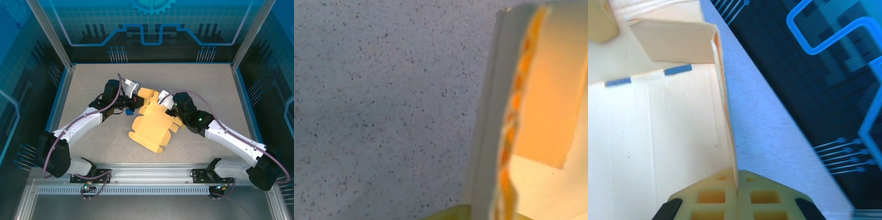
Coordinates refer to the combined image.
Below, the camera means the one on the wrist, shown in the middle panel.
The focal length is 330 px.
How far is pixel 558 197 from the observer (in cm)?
17.1

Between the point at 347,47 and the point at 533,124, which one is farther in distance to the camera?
the point at 347,47

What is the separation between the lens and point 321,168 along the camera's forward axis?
291 millimetres

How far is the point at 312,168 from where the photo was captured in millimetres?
288

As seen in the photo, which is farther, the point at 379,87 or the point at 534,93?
the point at 379,87

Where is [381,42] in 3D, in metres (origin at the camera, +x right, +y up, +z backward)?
(-0.067, 0.077, -0.382)

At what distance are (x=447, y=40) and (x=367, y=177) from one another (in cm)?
20.8

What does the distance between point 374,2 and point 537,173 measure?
1.076 feet

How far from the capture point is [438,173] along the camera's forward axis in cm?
33.1

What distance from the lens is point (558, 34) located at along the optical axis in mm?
70

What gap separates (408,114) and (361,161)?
0.070 metres

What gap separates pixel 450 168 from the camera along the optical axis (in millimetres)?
338

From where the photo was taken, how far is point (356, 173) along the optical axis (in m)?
0.301

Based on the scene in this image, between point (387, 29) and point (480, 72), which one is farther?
point (480, 72)

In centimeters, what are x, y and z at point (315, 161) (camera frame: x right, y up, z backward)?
(-10.6, -4.4, -29.2)

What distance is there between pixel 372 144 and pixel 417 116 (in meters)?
0.059

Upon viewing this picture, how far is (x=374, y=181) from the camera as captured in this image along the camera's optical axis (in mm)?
303
